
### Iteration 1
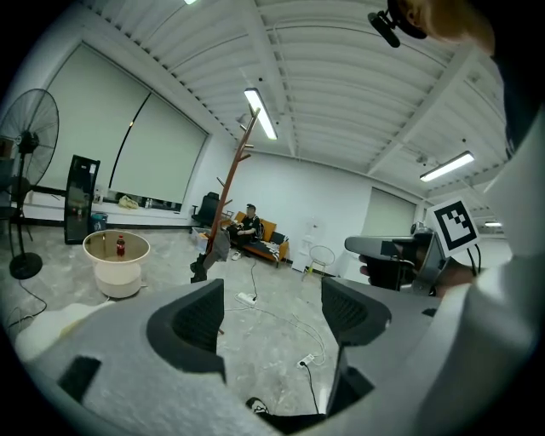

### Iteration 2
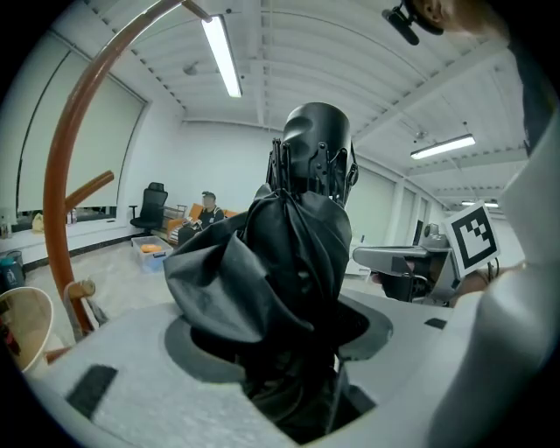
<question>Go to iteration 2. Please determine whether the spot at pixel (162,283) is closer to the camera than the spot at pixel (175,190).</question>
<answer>yep</answer>
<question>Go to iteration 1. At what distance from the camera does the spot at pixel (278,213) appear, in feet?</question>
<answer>around 11 ft</answer>
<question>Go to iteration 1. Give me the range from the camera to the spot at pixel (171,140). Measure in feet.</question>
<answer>around 7 ft</answer>
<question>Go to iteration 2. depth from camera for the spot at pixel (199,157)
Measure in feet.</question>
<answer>around 8 ft</answer>
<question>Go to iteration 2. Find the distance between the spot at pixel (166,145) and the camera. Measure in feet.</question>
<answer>around 7 ft</answer>
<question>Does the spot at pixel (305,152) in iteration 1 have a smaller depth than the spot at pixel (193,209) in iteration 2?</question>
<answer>nope</answer>
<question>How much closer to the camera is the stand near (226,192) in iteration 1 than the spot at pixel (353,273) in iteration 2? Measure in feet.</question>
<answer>6 ft</answer>
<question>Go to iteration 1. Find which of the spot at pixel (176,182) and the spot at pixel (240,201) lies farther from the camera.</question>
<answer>the spot at pixel (240,201)</answer>
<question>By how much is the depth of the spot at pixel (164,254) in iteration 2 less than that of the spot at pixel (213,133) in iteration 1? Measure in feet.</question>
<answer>5 ft</answer>
